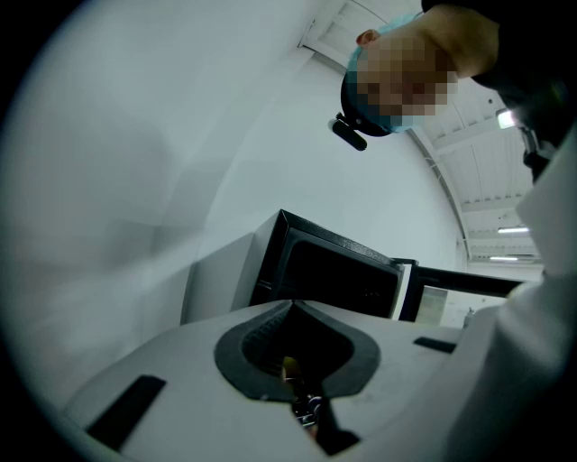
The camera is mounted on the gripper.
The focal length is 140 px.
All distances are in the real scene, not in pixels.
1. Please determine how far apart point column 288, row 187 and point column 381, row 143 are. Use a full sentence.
The actual distance between point column 288, row 187 and point column 381, row 143 is close to 99.8 centimetres.
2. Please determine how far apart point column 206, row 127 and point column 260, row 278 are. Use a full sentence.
The actual distance between point column 206, row 127 and point column 260, row 278 is close to 58.5 centimetres.
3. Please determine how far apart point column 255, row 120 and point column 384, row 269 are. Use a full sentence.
The actual distance between point column 255, row 120 and point column 384, row 269 is close to 75.6 centimetres.
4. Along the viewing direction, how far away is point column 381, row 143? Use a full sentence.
Point column 381, row 143 appears at a camera distance of 89.5 centimetres.
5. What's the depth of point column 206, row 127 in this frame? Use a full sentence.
Point column 206, row 127 appears at a camera distance of 39.9 centimetres.
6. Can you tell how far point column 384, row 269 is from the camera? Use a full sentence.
The camera sees point column 384, row 269 at a depth of 27.3 centimetres.
